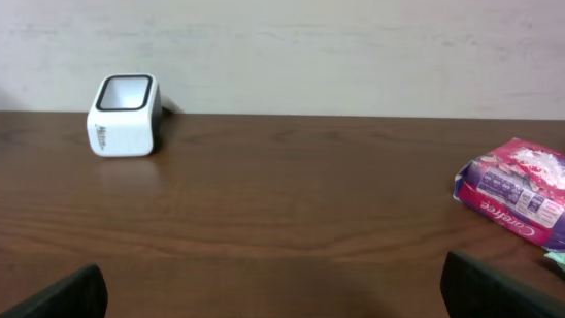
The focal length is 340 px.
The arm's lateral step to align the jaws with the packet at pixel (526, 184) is 26.2 centimeters right.
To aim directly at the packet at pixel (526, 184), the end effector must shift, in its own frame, down.
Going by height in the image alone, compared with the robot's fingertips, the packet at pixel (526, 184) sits higher.
